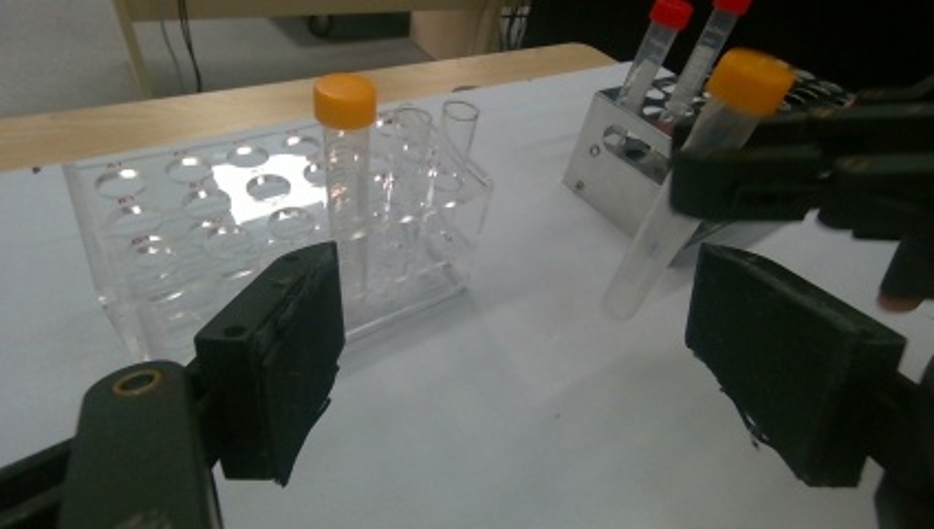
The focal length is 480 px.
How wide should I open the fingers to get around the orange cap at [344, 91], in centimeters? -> 2.0
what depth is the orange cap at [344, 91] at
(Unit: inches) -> 6.2
